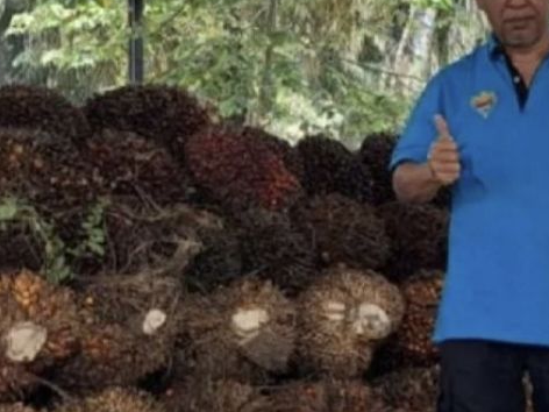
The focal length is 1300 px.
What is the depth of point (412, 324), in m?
4.207
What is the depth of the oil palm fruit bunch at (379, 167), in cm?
485.5
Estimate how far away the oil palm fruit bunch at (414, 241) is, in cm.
441.4
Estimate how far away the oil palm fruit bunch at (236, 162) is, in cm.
432.0
